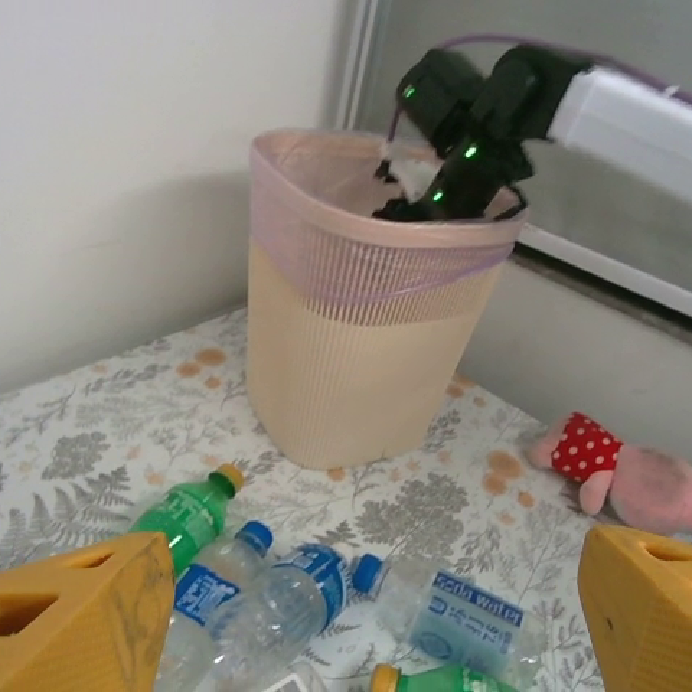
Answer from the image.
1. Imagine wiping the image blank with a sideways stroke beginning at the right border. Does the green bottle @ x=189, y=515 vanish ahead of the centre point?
no
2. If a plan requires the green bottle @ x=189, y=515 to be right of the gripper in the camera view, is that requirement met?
no
